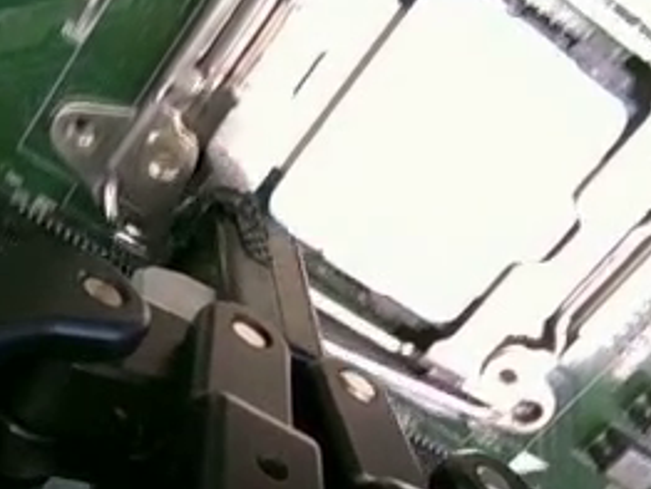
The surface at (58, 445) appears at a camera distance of 10.5cm.
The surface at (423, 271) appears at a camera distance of 16.2cm.
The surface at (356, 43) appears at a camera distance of 14.6cm.
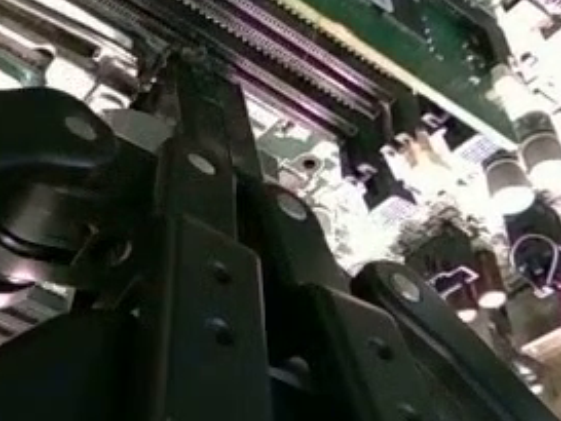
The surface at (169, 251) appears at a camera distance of 9.4cm.
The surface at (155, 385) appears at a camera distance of 7.4cm.
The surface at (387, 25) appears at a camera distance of 12.4cm.
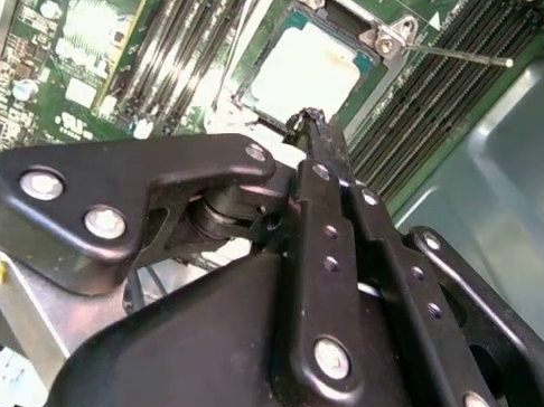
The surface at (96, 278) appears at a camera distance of 7.1cm.
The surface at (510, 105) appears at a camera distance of 22.1cm.
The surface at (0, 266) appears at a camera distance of 7.4cm.
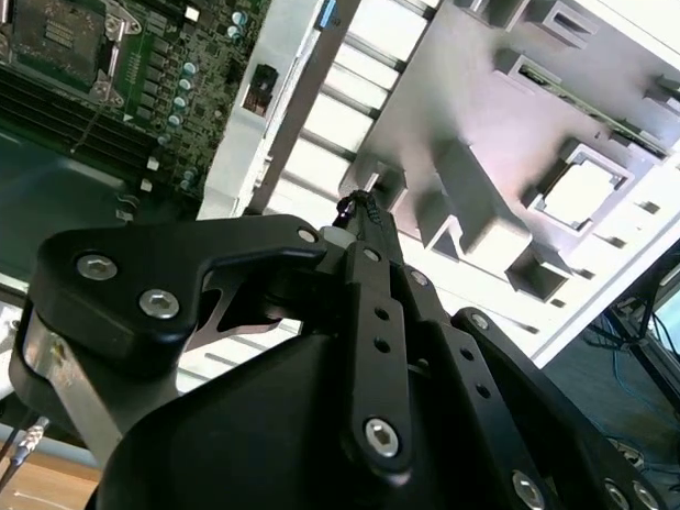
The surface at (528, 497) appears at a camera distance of 6.6cm.
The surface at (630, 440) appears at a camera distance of 181.9cm.
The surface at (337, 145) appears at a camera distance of 35.9cm.
